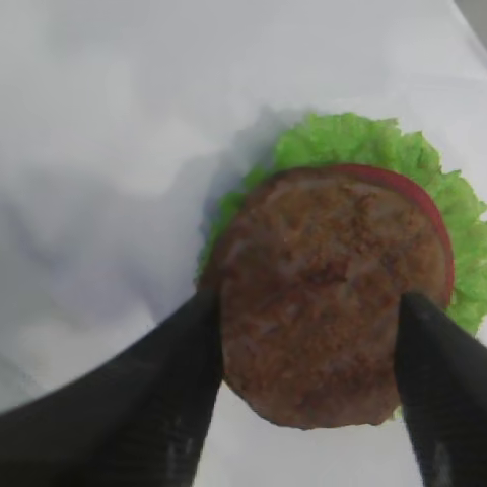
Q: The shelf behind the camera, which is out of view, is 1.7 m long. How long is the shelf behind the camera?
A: 1.7 m
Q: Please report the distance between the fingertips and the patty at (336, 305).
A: About 3.4 cm
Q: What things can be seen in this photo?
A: A patty, lettuce, a red slice, a white surface and dark gripper fingers.
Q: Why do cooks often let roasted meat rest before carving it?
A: Resting helps the meat keep more of its juices when it is cut.
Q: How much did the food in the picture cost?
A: The photo can't show the price.
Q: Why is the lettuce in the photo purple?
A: It isn't purple; it's green.
